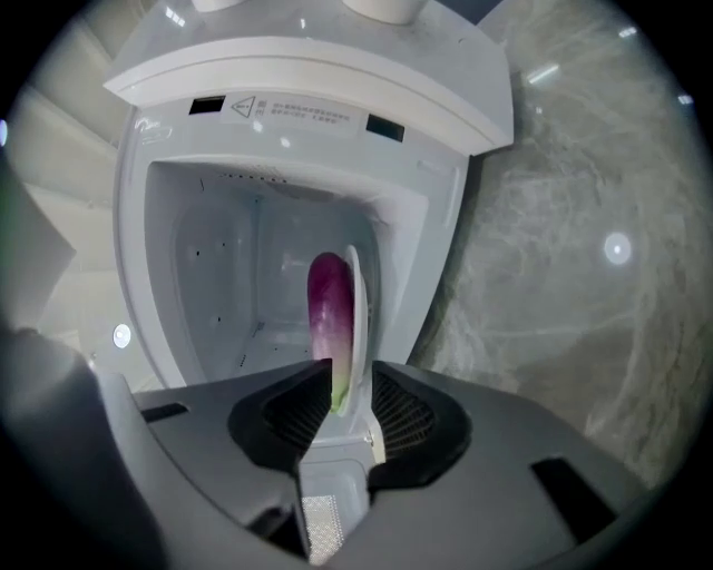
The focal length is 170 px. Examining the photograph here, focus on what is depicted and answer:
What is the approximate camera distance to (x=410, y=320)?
0.12 metres

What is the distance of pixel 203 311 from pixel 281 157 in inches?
8.59

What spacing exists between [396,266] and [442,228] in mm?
43

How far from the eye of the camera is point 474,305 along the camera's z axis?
0.10m

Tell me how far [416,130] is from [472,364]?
0.16 m

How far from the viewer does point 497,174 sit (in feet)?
0.27

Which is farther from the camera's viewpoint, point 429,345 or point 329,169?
point 429,345

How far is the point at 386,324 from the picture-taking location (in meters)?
0.13

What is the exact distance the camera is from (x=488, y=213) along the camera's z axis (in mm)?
93

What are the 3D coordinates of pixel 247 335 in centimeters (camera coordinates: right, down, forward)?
(-20.5, 10.1, 28.1)

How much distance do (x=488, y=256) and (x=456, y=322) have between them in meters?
0.05

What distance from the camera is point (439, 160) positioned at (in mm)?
87

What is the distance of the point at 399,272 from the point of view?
0.396 feet

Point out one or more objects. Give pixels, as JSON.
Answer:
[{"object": "plate", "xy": [359, 322]}, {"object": "eggplant", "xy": [330, 305]}]

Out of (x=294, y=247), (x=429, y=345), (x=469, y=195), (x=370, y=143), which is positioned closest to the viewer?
(x=370, y=143)

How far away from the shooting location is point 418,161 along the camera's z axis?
3.37 inches

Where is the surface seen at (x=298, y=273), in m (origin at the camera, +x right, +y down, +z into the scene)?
(-0.111, -0.018, 0.314)

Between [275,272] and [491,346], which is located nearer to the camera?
[491,346]
